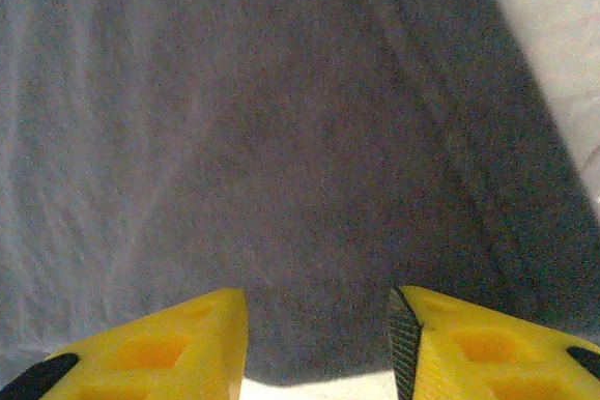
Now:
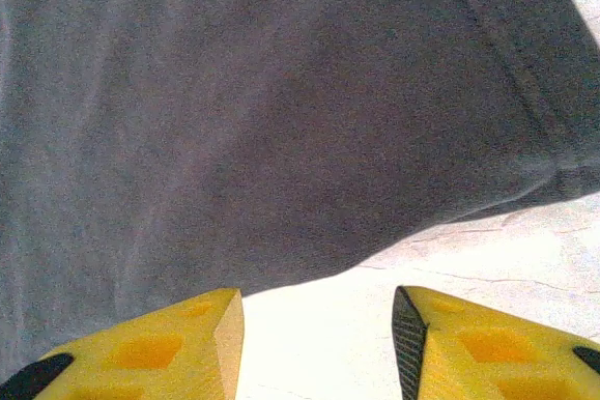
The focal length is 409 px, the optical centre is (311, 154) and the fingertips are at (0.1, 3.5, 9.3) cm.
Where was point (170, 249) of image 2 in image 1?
[157, 253]
